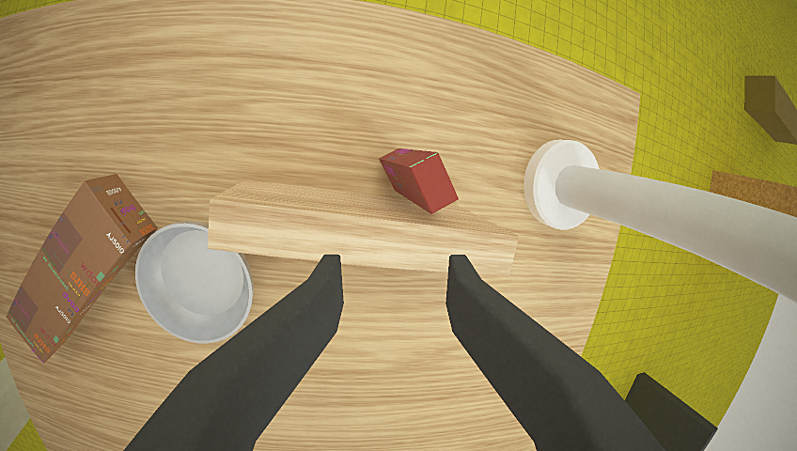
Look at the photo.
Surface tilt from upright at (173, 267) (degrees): 90
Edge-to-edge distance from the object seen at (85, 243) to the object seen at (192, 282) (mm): 4
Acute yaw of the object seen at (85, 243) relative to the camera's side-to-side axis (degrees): 37
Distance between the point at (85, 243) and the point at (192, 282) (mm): 103
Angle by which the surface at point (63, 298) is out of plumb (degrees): 90
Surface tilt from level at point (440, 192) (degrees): 0
